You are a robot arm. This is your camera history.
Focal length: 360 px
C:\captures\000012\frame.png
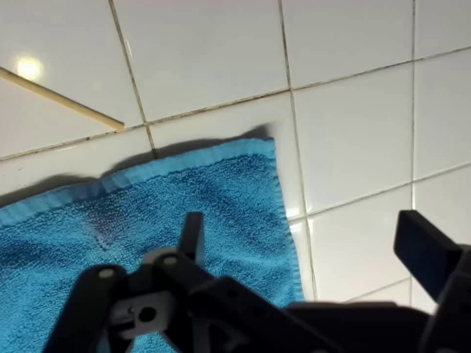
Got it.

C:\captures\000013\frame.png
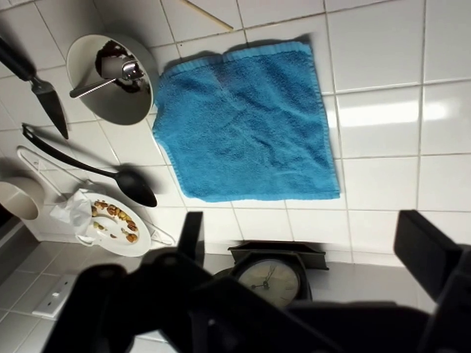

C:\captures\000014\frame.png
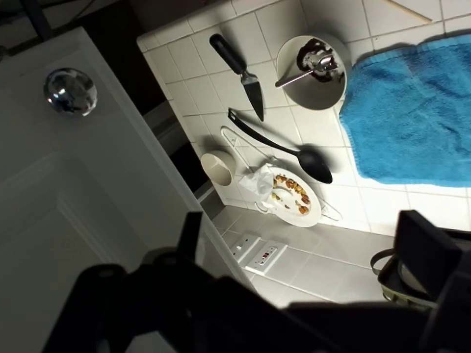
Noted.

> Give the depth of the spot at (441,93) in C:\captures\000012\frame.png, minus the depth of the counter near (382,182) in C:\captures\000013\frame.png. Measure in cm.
-28.2 cm
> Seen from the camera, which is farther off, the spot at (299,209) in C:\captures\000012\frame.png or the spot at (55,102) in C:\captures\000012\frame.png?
The spot at (299,209) in C:\captures\000012\frame.png
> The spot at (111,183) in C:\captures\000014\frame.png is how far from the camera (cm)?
25.4 cm
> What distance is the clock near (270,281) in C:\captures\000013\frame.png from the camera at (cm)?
70.9 cm
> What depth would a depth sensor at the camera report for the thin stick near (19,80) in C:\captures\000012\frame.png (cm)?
22.2 cm
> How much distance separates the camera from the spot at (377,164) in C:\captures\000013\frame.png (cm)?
57.8 cm
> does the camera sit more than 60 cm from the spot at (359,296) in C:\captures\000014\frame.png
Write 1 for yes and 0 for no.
1
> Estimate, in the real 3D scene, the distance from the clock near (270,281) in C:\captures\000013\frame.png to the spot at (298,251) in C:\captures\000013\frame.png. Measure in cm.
9.3 cm
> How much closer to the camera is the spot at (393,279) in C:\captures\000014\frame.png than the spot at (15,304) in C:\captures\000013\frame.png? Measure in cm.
17.3 cm
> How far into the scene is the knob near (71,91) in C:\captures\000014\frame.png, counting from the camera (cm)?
23.2 cm
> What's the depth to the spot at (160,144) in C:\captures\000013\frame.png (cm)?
66.0 cm
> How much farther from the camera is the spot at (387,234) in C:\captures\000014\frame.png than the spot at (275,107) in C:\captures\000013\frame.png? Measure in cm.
34.8 cm
